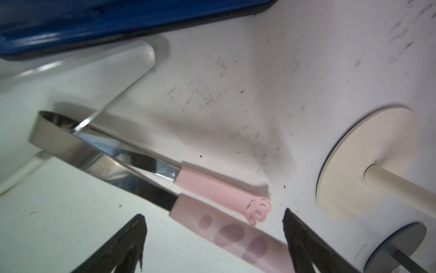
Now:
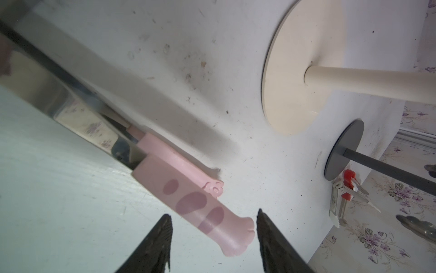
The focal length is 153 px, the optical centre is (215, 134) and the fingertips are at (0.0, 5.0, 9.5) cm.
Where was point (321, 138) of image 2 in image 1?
[370, 230]
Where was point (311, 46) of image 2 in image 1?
[378, 148]
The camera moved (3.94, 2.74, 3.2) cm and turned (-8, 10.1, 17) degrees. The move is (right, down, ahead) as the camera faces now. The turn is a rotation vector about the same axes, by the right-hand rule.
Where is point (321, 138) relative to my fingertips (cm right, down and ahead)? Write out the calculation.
Same point in image 1: (370, 230)
Lens distortion: small, but non-square pixels can throw off triangulation
Depth by eye ≈ 26.1 cm
Right of the camera = (x - centre x) * depth / focal length = (321 - 215) * 26.1 / 153 = 18.1 cm
Down from the camera = (y - centre y) * depth / focal length = (138 - 134) * 26.1 / 153 = 0.7 cm
Offset = (right, down, depth) - fingertips = (18.1, 0.7, 26.1) - (0.0, 5.0, 9.5) = (18.1, -4.3, 16.6) cm
Between the fingers? no
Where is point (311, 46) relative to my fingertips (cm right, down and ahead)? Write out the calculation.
Same point in image 1: (378, 148)
Lens distortion: small, but non-square pixels can throw off triangulation
Depth by eye ≈ 16.2 cm
Right of the camera ≈ 10.2 cm
Down from the camera ≈ -8.8 cm
Offset = (right, down, depth) - fingertips = (10.2, -8.8, 16.2) - (0.0, 5.0, 9.5) = (10.2, -13.8, 6.7) cm
Between the fingers? no
